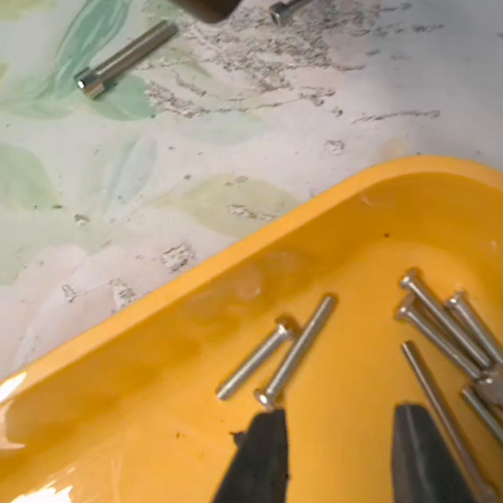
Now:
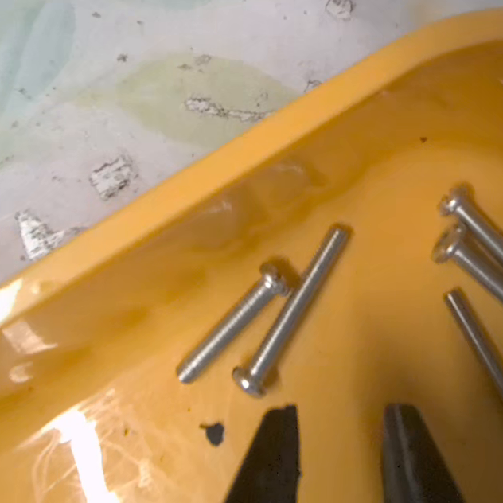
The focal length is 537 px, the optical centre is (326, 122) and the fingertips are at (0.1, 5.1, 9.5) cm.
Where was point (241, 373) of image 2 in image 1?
[260, 392]
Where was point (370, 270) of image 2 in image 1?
[350, 325]
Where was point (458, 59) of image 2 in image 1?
[402, 182]
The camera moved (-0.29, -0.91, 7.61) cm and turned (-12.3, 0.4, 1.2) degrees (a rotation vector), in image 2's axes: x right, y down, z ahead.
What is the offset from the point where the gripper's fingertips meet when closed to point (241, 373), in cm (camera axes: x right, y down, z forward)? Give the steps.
In image 1: (260, 392)
Lens distortion: small
Corrected for the turn = (260, 392) rotated by (12.3, -0.4, -1.2) degrees = (266, 261)
Parallax in y = 261 − 373 = -112 px
Pixels from centre = 261 − 122 = 139 px
Depth = (focal length × move down − pixels from centre × move ahead) / parallax = (537 × (-0.91) − 139 × 7.61) / (-112) = (-488.67 − 1057.79) / (-112) = -1546.46 / (-112) = 13.8 cm
Right of the camera ≈ -2.2 cm
Down from the camera ≈ 6.0 cm
Offset = (right, down, depth) − fingertips = (-2.2, 6.0, 13.8) − (0.1, 5.1, 9.5) = (-2.3, 0.9, 4.3) cm
Is that point where the fingertips would close? no
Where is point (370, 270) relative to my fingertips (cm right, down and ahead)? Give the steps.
In image 1: (350, 325)
Lens distortion: small, but non-square pixels can throw off triangulation
Depth ≈ 14.3 cm
Right of the camera ≈ 1.2 cm
Down from the camera ≈ 3.7 cm
Offset = (right, down, depth) − fingertips = (1.2, 3.7, 14.3) − (0.1, 5.1, 9.5) = (1.1, -1.4, 4.8) cm
Is that point where the fingertips would close? no
